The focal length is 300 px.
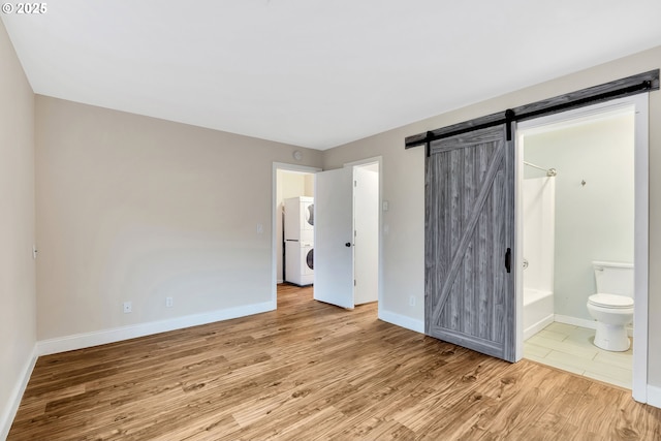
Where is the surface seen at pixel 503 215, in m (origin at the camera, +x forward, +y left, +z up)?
(2.77, -1.58, 0.05)

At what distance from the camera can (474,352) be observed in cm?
296

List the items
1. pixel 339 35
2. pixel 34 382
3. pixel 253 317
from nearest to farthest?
pixel 339 35 < pixel 34 382 < pixel 253 317

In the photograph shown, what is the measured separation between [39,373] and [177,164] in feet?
7.46

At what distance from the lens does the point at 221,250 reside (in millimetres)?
3904

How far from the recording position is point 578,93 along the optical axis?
2346 millimetres

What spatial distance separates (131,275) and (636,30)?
4626mm

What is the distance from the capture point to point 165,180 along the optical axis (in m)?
3.49

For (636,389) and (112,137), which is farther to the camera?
(112,137)

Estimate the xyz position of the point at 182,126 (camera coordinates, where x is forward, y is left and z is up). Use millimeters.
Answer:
(3621, 1767, 1121)

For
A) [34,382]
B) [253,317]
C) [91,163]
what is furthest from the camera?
[253,317]

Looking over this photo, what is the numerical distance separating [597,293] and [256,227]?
164 inches

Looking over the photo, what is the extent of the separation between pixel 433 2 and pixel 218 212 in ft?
10.4

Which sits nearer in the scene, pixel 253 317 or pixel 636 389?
pixel 636 389

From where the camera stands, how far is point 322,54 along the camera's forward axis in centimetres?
214

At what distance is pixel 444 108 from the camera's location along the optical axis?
317cm

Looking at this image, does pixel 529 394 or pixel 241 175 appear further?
pixel 241 175

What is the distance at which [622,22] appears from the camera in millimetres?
1790

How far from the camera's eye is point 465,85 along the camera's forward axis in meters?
2.62

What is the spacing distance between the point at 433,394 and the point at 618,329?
220cm

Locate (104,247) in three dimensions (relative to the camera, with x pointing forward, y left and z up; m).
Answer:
(3.14, 2.33, -0.28)

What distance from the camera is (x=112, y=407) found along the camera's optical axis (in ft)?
6.79

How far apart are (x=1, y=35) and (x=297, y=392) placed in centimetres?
294
